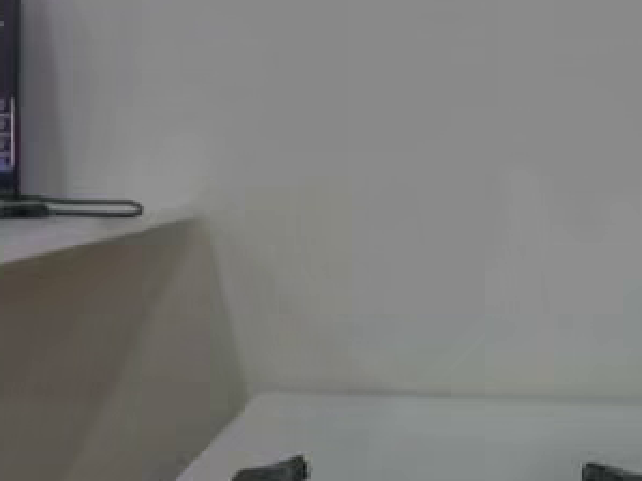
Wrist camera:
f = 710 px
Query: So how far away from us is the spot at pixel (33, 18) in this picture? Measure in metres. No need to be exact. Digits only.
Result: 0.83
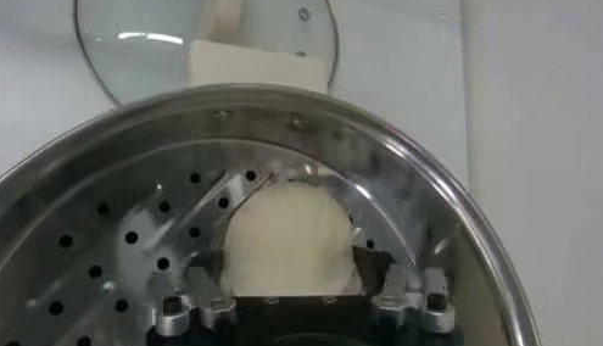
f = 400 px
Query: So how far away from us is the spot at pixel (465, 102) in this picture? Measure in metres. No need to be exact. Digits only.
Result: 0.56
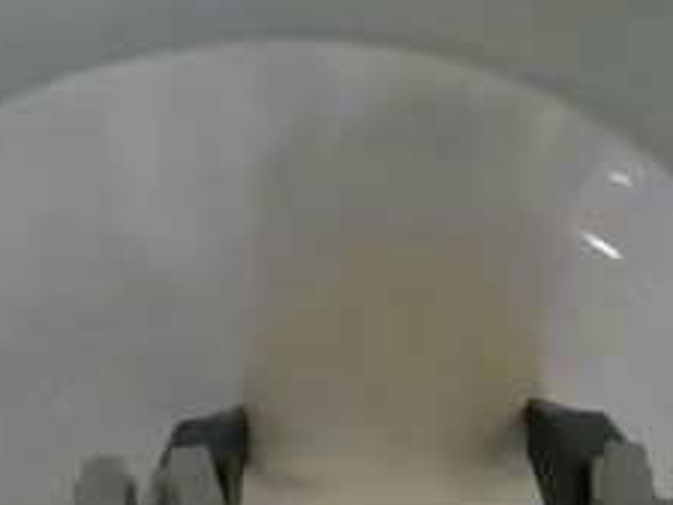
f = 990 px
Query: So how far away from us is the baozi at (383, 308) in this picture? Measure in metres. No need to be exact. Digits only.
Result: 0.24
